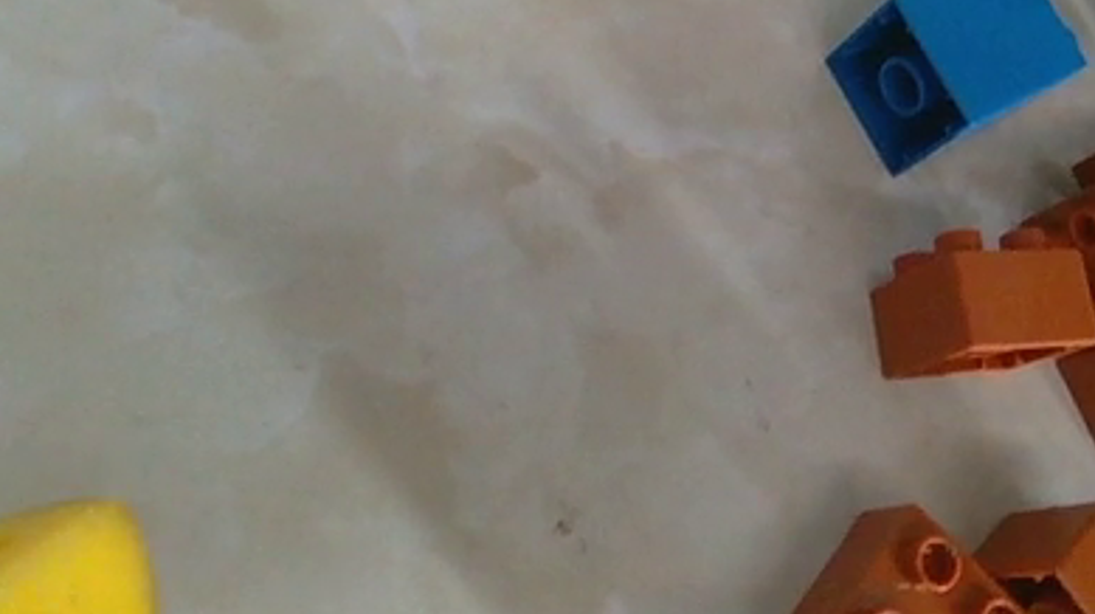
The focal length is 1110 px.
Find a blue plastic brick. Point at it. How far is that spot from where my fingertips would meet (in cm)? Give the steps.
Where the fingertips would meet: at (703, 565), depth ≈ 9.4 cm
Blue plastic brick: at (972, 40), depth ≈ 23.1 cm
Forward = object depth - fingertip depth = 23.1 - 9.4 = 13.7 cm
Right of the fingertips ≈ 5.7 cm
Down from the fingertips ≈ -5.9 cm
Straight-line distance = √(forward² + right² + down²) = √(13.7² + 5.7² + (-5.9)²) = 16.0 cm
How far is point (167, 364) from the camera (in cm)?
18.3
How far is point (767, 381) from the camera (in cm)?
22.1
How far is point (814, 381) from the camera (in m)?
0.23
